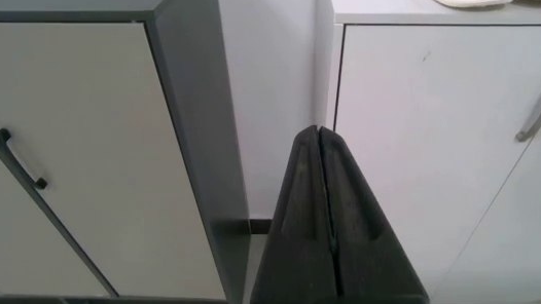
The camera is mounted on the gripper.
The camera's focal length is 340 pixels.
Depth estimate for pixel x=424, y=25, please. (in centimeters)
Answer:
Relative to the camera, pixel x=424, y=25 sits at a depth of 28.2 centimeters.
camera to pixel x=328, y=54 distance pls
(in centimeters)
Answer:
Looking through the camera, pixel x=328, y=54 is about 32.5 centimeters away.
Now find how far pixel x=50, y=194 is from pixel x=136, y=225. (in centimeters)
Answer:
The direct distance between pixel x=136, y=225 and pixel x=50, y=194 works out to 11.9 centimeters.
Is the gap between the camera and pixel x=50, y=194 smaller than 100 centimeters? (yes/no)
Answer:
yes
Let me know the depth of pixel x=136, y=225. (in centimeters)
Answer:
Pixel x=136, y=225 has a depth from the camera of 51.1 centimeters.
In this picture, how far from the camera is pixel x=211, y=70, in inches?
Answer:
Pixel x=211, y=70 sits 19.2 inches from the camera.
